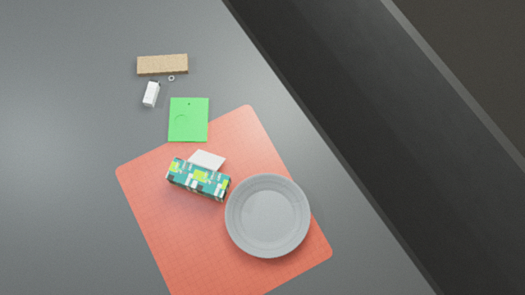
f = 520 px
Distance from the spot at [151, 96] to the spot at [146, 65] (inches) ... 3.3 inches
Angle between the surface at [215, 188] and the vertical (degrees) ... 90°
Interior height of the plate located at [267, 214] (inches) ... 0.7 inches
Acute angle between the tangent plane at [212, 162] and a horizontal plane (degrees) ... 52°
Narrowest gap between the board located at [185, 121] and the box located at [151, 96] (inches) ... 1.4 inches
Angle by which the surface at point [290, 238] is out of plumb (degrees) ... 61°
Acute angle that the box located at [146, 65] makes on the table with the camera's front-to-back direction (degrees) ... 86°
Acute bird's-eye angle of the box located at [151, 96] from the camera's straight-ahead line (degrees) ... 13°
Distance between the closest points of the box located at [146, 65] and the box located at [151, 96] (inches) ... 0.7 inches
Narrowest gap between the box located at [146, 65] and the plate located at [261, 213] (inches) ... 11.7 inches
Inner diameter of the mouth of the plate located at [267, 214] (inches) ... 7.1 inches
